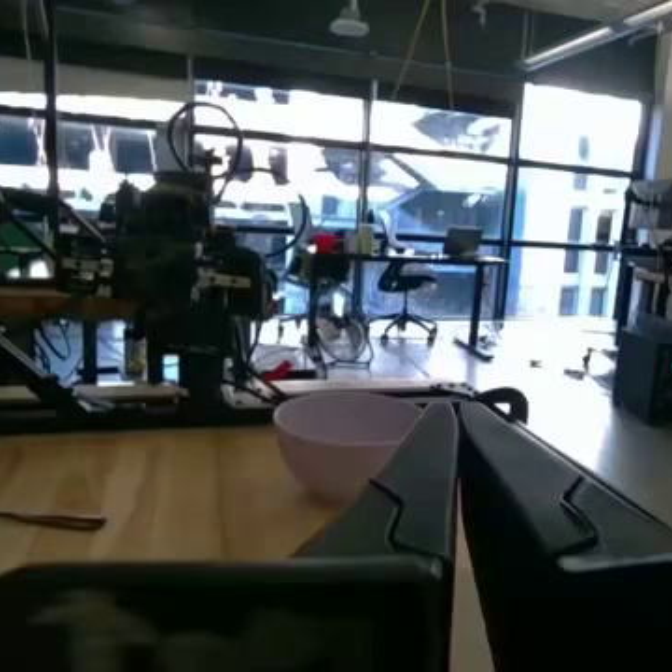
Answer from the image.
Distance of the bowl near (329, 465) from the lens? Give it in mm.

approx. 529mm

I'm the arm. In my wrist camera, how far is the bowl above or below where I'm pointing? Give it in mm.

down: 238mm

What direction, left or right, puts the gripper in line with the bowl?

left

